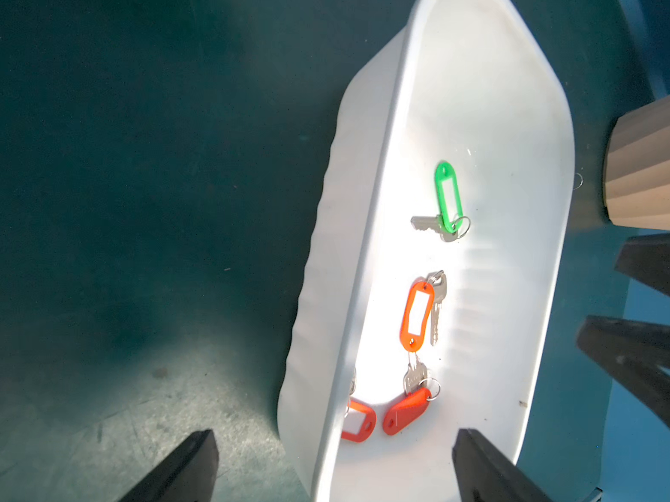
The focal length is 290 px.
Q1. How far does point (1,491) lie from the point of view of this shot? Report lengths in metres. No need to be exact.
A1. Roughly 0.10 metres from the viewpoint.

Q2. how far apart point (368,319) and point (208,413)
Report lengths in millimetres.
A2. Straight line: 99 millimetres.

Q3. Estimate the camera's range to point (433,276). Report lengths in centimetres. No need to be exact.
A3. Looks like 21 centimetres.

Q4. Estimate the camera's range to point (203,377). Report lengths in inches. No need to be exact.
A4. Somewhere near 5 inches.

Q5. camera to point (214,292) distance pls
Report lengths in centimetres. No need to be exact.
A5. That's 13 centimetres.

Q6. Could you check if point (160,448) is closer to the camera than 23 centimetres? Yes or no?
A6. yes

